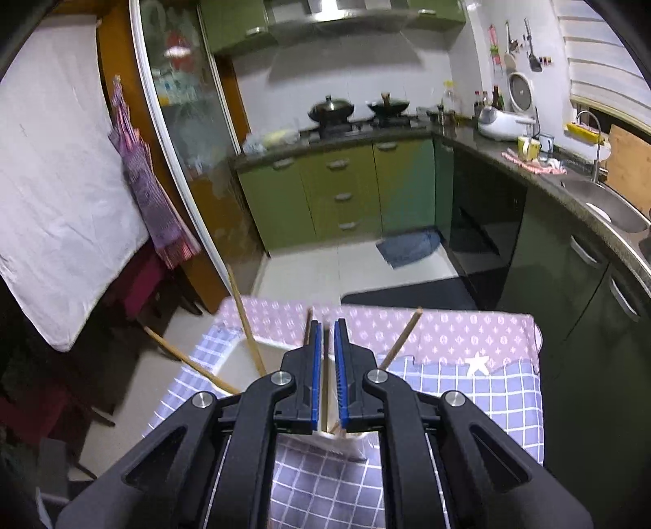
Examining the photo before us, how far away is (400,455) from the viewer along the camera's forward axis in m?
0.05

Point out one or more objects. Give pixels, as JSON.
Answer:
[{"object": "thin held chopstick", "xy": [324, 390]}]

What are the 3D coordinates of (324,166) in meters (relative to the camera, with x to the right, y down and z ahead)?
(0.010, -0.630, 1.455)

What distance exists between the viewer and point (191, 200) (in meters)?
1.00

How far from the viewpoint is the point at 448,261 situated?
59.85 inches

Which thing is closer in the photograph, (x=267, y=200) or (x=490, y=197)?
(x=490, y=197)

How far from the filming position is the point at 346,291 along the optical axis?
1.52 m

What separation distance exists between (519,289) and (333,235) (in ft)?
4.24

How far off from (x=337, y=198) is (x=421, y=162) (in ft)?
1.99

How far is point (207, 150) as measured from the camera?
118.8cm

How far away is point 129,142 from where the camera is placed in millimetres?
768

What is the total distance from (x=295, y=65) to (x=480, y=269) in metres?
1.88

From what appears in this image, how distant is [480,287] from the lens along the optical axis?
111.5cm

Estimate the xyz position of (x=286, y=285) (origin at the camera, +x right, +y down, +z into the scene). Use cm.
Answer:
(-24.5, 11.1, 166.7)

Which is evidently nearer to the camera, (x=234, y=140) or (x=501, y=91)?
(x=501, y=91)

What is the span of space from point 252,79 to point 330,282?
1684 millimetres

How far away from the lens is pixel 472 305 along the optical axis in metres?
1.19

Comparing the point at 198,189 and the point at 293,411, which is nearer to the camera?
the point at 293,411
